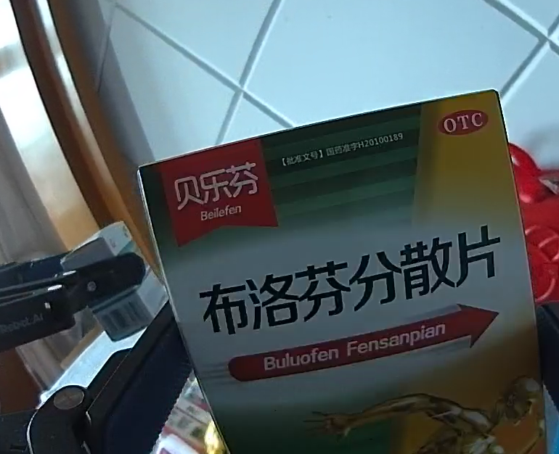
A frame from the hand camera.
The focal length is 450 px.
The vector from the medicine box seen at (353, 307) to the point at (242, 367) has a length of 0.029 metres.
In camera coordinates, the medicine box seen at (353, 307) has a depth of 0.095 metres.
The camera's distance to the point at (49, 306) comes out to 0.180 metres.
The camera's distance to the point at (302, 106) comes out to 0.844 metres.
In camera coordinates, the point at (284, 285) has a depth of 0.097 metres.
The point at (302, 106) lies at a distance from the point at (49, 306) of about 0.730 metres.
